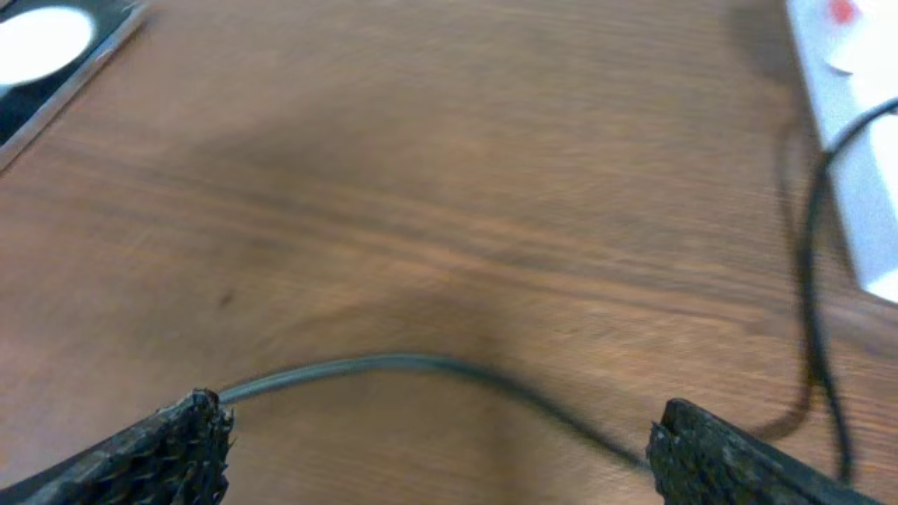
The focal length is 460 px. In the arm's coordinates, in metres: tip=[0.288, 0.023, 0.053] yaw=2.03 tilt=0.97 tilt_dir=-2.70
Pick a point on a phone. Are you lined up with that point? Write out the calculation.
Phone: pixel (35, 97)
Spot straight below the gripper: (439, 458)
Gap right in the picture ≈ -0.202 m
Gap up in the picture ≈ 0.159 m
Picture right, in the arm's axes = (cos(yaw), sin(yaw)) = (cos(2.03), sin(2.03)) = (-0.443, 0.896)
Picture up, in the arm's axes = (-sin(yaw), cos(yaw)) = (-0.896, -0.443)
Move = gap right × picture right + gap up × picture up = -0.202 × (-0.443, 0.896) + 0.159 × (-0.896, -0.443) = (-0.053, -0.251) m
Goal = tip + move = (0.288, 0.023) + (-0.053, -0.251) = (0.235, -0.228) m
Length of the move = √((-0.053)² + (-0.251)²) = 0.257 m
Lined up (within 0.02 m)? 0.257 ≥ 0.02, so no
